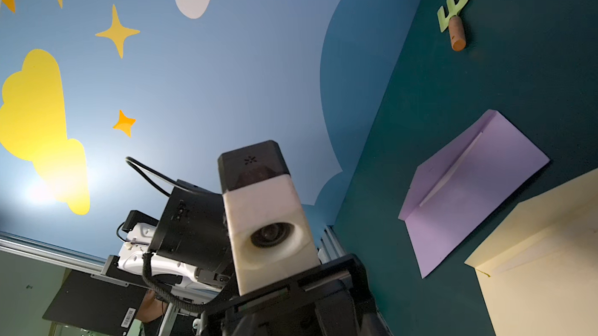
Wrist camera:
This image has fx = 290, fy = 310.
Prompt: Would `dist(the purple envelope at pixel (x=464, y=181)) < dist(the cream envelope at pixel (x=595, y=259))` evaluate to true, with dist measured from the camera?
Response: no

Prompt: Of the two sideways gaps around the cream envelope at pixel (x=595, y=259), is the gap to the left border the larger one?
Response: yes

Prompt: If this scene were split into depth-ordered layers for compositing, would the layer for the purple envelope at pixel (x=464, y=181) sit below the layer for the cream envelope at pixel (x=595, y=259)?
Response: yes

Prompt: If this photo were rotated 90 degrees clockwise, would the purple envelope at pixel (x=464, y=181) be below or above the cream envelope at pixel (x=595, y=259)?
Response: above

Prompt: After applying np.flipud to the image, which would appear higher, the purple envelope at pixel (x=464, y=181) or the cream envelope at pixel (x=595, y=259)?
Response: the cream envelope

